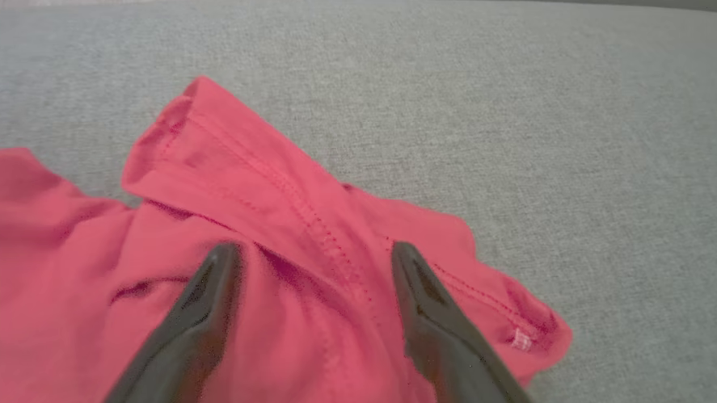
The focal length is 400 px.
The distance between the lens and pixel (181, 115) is 14.6 centimetres.
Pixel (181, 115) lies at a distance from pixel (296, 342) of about 10.0 centimetres.
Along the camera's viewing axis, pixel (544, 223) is 20.0 centimetres out.
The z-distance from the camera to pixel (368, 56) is 23.7 centimetres.
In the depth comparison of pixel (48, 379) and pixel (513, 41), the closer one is pixel (48, 379).
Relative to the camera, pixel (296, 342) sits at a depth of 9.4 centimetres.
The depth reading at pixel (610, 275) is 19.3 centimetres.
